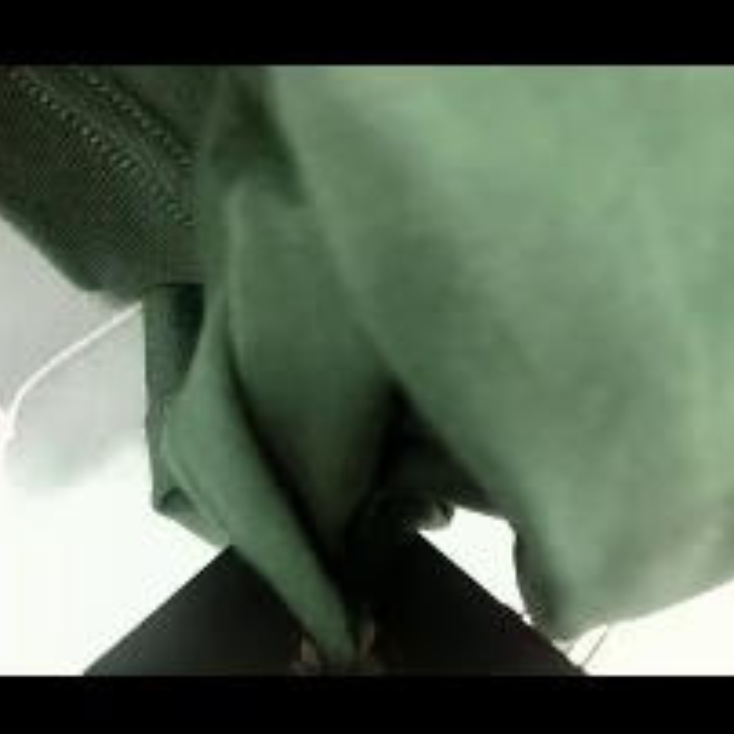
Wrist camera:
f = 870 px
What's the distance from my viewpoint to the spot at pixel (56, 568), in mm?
168
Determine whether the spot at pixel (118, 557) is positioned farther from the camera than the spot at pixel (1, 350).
yes
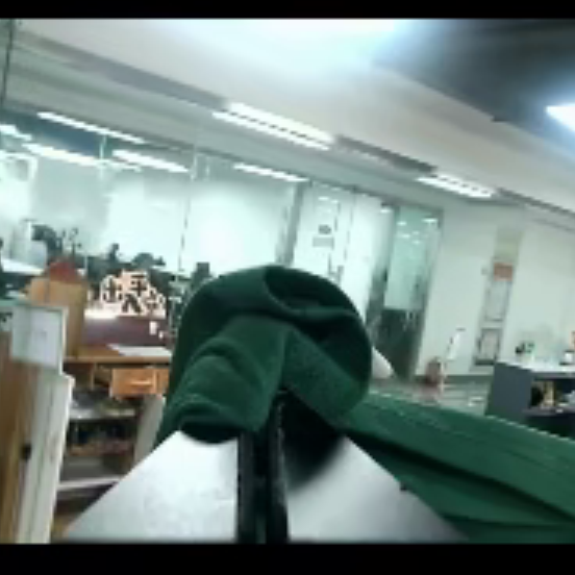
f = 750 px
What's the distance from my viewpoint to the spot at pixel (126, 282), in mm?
3231
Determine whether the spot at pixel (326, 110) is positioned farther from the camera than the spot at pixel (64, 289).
yes
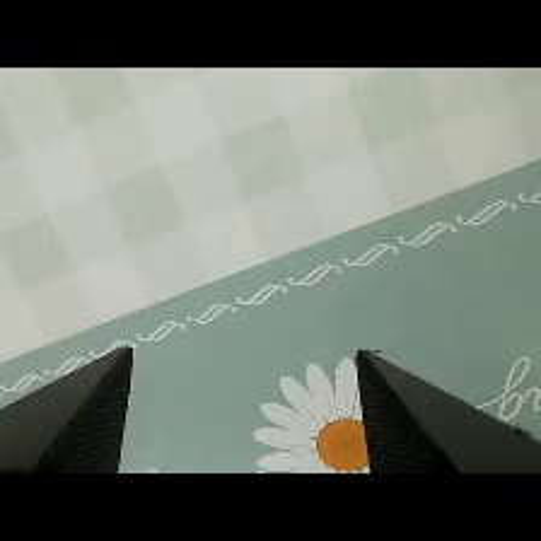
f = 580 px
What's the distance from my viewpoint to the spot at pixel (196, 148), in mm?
345
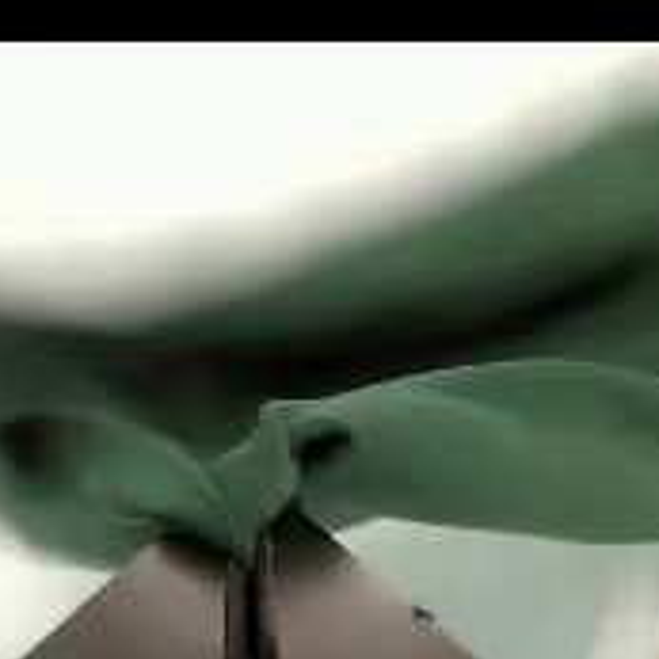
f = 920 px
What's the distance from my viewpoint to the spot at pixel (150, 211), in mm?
464
